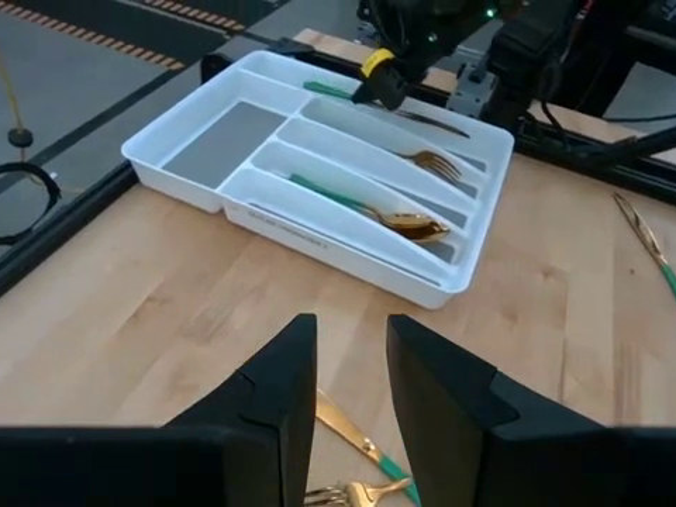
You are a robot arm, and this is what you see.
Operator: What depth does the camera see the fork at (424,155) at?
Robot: about 58.9 centimeters
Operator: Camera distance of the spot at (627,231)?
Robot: about 58.4 centimeters
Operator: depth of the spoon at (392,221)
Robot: about 49.8 centimeters
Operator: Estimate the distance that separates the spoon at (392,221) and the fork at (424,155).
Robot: about 13.8 centimeters
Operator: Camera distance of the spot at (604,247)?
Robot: about 55.7 centimeters
